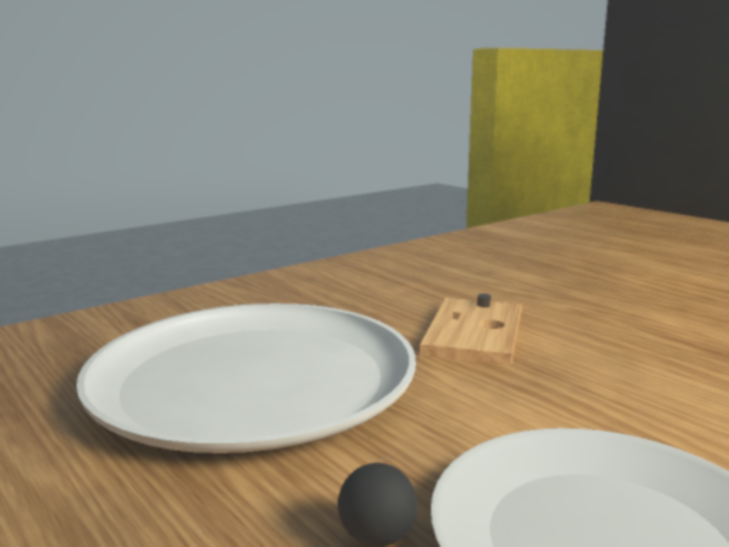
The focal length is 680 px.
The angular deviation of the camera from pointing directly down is 73°.
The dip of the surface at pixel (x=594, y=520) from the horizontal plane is 0°.
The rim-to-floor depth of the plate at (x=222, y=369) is 1.3 cm.
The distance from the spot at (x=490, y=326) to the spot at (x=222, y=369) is 19.3 cm.
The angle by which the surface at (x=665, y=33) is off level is 90°.
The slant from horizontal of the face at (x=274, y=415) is 0°.
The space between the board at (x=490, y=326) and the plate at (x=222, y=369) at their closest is 1.5 cm.
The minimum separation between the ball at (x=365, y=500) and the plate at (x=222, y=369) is 4.7 cm.
